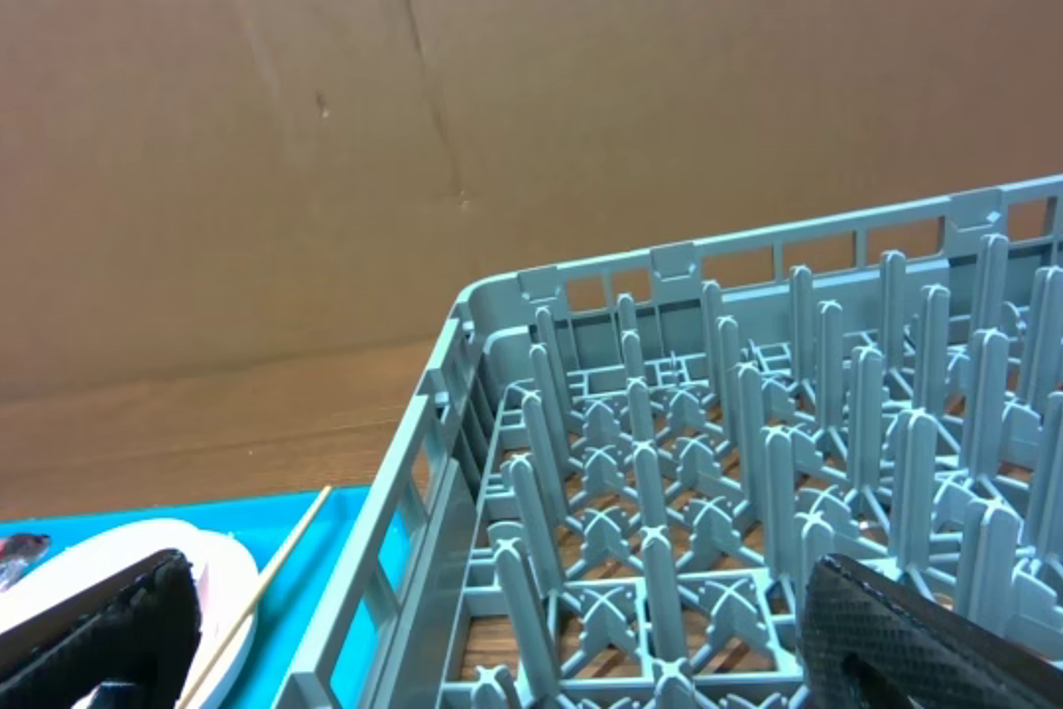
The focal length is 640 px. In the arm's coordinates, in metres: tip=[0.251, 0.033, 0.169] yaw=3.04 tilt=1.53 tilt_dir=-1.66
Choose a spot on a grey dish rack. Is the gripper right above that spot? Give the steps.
Grey dish rack: at (869, 412)
Spot straight below the gripper: below the image
Gap right in the image ≈ 0.151 m
Gap up in the image ≈ 0.190 m
Image right, in the arm's axes = (cos(yaw), sin(yaw)) = (cos(3.04), sin(3.04)) = (-0.995, 0.101)
Image up, in the arm's axes = (-sin(yaw), cos(yaw)) = (-0.101, -0.995)
Move = gap right × image right + gap up × image up = 0.151 × (-0.995, 0.101) + 0.190 × (-0.101, -0.995) = (-0.169, -0.174) m
New position = tip + move = (0.251, 0.033) + (-0.169, -0.174) = (0.082, -0.141) m
Length of the move = √((-0.169)² + (-0.174)²) = 0.243 m
Lined up (within 0.02 m)? 0.243 ≥ 0.02, so no
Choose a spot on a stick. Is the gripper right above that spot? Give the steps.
Stick: at (310, 515)
Spot straight below the gripper: below the image
Gap right in the image ≈ -0.157 m
Gap up in the image ≈ 0.233 m
Image right, in the arm's axes = (cos(yaw), sin(yaw)) = (cos(3.04), sin(3.04)) = (-0.995, 0.101)
Image up, in the arm's axes = (-sin(yaw), cos(yaw)) = (-0.101, -0.995)
Move = gap right × image right + gap up × image up = -0.157 × (-0.995, 0.101) + 0.233 × (-0.101, -0.995) = (0.133, -0.248) m
New position = tip + move = (0.251, 0.033) + (0.133, -0.248) = (0.384, -0.215) m
Length of the move = √(0.133² + (-0.248)²) = 0.281 m
Lined up (within 0.02 m)? 0.281 ≥ 0.02, so no
